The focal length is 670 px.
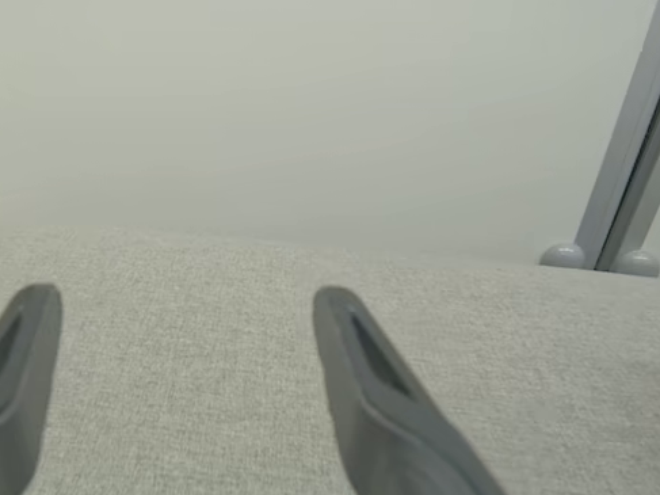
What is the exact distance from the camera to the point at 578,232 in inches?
28.15

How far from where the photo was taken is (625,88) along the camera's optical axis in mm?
644

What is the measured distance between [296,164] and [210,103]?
105 mm

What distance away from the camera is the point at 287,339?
1.000 ft

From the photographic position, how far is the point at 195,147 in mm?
668

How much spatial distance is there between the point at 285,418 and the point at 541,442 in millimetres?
95

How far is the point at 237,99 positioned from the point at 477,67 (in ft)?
0.721

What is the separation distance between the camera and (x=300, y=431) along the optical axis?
252 millimetres

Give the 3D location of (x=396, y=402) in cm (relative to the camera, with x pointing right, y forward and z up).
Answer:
(0.8, 8.5, -1.9)

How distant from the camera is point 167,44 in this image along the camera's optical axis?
0.616m

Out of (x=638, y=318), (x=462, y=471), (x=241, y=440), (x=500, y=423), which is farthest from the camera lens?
(x=638, y=318)

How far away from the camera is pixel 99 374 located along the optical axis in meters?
0.265

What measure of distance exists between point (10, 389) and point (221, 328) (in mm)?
235

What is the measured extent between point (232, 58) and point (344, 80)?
4.22 inches

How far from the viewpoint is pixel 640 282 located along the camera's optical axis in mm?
405

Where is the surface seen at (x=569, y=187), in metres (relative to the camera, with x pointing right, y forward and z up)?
(0.226, 0.689, 0.057)

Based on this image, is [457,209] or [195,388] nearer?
[195,388]

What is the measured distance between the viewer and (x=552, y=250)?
72.3 centimetres

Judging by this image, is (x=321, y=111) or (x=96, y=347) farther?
(x=321, y=111)

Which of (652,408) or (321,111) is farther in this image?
(321,111)

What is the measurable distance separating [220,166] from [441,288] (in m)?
0.370

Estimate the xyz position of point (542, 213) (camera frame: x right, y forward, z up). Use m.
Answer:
(0.206, 0.702, 0.033)

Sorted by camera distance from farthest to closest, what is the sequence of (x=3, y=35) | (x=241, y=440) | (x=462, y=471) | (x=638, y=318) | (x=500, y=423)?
(x=3, y=35) > (x=638, y=318) > (x=500, y=423) > (x=241, y=440) > (x=462, y=471)
